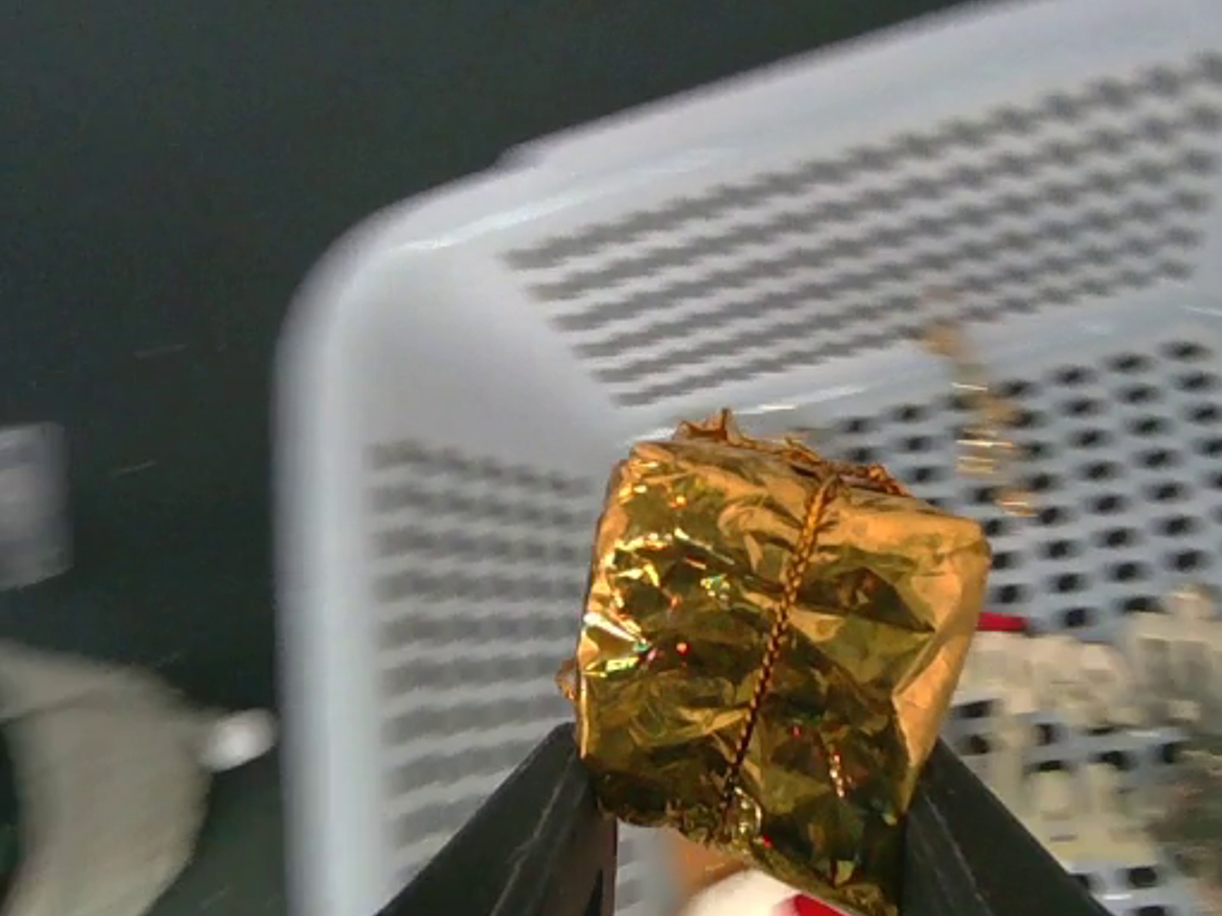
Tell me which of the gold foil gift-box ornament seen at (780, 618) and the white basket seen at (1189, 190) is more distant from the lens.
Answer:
Looks like the white basket.
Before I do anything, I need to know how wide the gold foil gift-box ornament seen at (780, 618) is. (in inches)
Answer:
About 1.3in across.
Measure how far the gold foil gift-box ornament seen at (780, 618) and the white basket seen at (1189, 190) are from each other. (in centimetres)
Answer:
Roughly 19.0cm.
